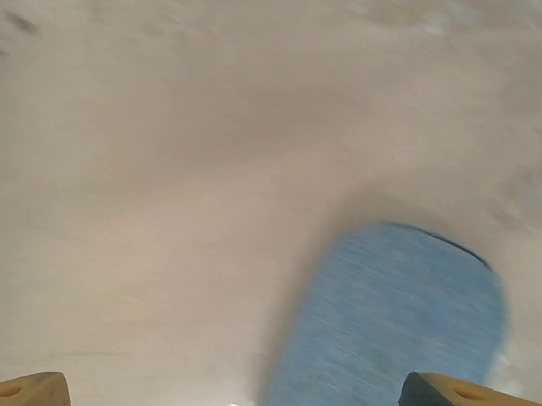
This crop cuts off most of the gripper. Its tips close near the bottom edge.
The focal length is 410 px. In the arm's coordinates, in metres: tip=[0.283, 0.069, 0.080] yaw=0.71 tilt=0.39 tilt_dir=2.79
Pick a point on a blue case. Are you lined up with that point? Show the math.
Blue case: pixel (386, 351)
Where the gripper would land: (271, 308)
Gap right in the image ≈ 0.044 m
Gap up in the image ≈ -0.014 m
Image right, in the arm's axes = (cos(yaw), sin(yaw)) = (cos(0.71), sin(0.71)) = (0.758, 0.652)
Image up, in the arm's axes = (-sin(yaw), cos(yaw)) = (-0.652, 0.758)
Move = gap right × image right + gap up × image up = 0.044 × (0.758, 0.652) + (-0.014) × (-0.652, 0.758) = (0.042, 0.018) m
New position = tip + move = (0.283, 0.069) + (0.042, 0.018) = (0.325, 0.087) m
Distance to move = √(0.042² + 0.018²) = 0.046 m
Lined up (within 0.02 m)? 0.046 ≥ 0.02, so no
